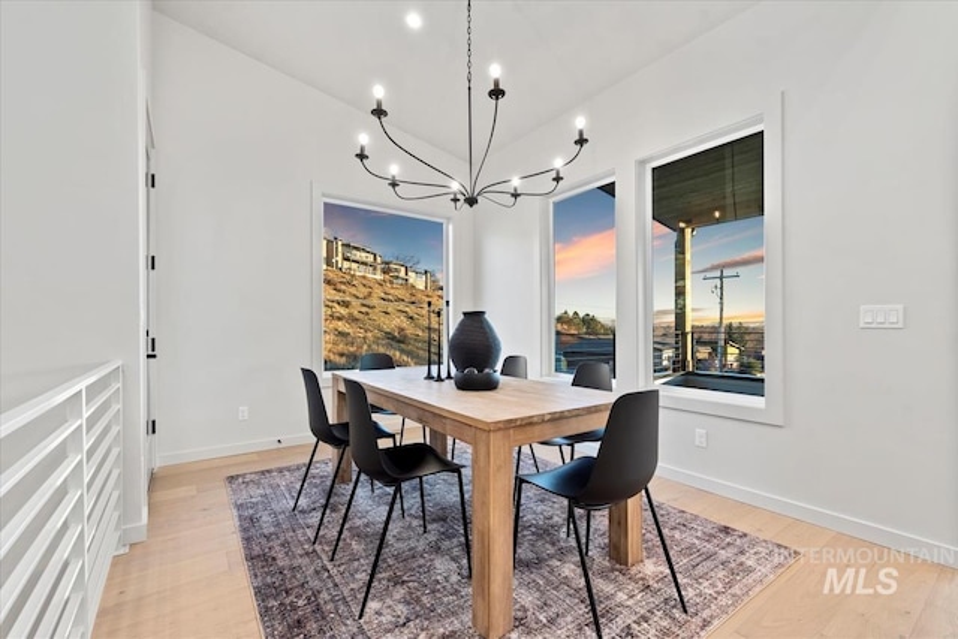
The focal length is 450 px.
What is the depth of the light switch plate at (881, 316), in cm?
221.3
